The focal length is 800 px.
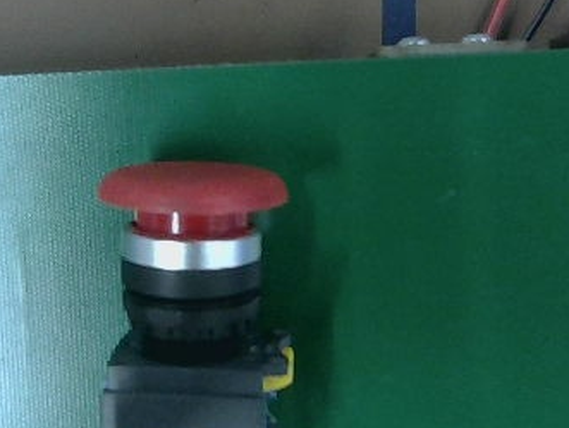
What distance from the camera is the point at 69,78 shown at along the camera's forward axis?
0.596 feet

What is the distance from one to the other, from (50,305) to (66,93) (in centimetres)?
5.0

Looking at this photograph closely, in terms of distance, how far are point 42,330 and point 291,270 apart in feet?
0.200

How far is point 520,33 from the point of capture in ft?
0.817

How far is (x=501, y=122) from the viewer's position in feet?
0.596

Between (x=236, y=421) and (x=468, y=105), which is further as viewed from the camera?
(x=468, y=105)

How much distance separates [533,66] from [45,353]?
130 mm

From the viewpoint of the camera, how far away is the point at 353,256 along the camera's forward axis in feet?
0.607

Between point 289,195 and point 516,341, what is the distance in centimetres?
6.2

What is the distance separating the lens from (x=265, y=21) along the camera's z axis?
9.86 inches

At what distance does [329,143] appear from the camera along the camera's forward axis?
0.183 m

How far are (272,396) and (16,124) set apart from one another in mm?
85

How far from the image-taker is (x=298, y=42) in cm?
25.1

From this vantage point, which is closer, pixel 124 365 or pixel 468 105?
pixel 124 365

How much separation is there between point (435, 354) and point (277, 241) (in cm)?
4.5

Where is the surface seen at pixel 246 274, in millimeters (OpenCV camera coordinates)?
(-8, 12, 165)

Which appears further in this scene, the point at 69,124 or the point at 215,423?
the point at 69,124

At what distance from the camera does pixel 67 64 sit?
25.2cm

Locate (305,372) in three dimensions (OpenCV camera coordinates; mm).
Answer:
(5, 37, 188)

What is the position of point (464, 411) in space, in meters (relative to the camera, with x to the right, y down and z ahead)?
(0.041, 0.046, 0.188)

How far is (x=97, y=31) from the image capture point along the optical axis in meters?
0.252
